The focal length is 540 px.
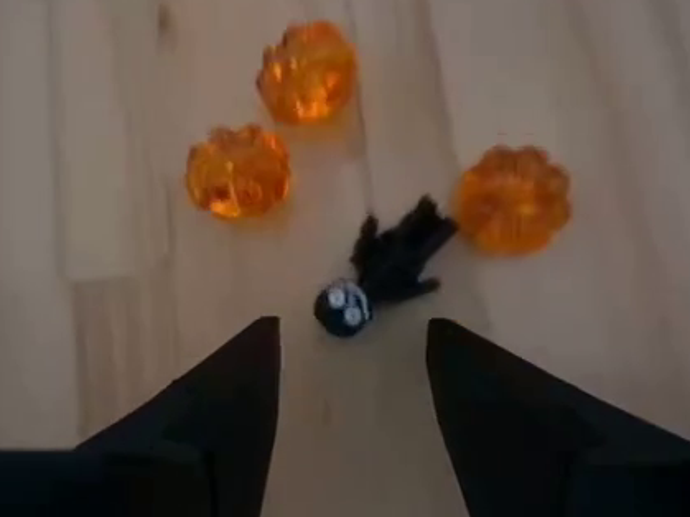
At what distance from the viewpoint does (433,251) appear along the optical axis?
0.385ft

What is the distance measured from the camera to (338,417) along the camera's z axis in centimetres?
11.4

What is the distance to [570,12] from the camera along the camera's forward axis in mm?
127

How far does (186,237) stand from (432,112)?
2.51 inches

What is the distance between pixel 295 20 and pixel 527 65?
0.185ft

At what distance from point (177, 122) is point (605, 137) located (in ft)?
0.325

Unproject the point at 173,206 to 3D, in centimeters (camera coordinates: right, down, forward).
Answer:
(-4.0, -1.2, 12.3)

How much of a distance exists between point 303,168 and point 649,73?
8.2 cm

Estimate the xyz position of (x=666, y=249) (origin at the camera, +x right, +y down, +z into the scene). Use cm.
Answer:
(6.9, -0.2, 11.8)

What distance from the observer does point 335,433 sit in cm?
11.3

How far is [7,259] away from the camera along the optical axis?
0.122m

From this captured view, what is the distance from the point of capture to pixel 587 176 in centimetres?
12.1

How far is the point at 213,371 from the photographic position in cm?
7.7

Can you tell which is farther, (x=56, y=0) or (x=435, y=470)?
(x=56, y=0)

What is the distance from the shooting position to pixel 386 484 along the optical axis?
0.112 meters

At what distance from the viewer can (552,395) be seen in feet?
0.240

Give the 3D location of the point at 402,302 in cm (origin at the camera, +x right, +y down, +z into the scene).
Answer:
(1.2, 0.9, 11.7)

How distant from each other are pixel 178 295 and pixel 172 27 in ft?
0.222

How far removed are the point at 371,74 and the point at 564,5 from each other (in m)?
0.049
